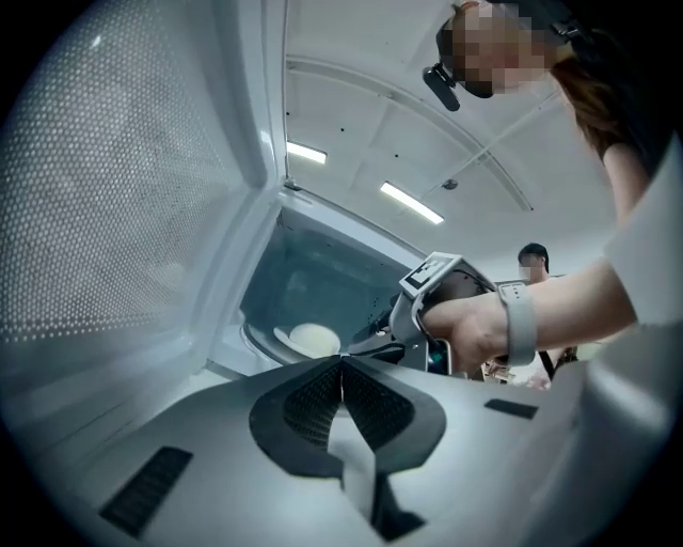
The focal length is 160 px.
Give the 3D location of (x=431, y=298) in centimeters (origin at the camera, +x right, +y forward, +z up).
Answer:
(9.1, 14.8, -2.3)

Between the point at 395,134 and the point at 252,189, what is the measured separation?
10.588 ft

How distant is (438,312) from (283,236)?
26.9 centimetres

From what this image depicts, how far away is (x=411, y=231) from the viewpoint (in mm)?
4241

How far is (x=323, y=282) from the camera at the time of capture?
0.456 m

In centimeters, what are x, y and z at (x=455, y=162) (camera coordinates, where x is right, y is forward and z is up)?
(197.2, 210.0, 195.3)

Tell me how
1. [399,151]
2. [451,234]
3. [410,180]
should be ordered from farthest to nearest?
1. [451,234]
2. [410,180]
3. [399,151]

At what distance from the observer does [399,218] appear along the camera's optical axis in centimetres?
395.5

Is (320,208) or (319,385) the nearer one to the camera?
(319,385)

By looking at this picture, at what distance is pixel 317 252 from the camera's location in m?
0.377

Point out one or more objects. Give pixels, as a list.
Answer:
- glass turntable (258, 343)

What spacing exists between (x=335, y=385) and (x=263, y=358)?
111 mm

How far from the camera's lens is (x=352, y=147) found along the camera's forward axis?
106.02 inches

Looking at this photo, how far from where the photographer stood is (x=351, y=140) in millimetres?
2540

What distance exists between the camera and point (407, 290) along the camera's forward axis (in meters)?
0.170

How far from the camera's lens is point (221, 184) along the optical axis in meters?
0.087

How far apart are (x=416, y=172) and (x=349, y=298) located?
3.370m

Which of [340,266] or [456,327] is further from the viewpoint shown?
[340,266]
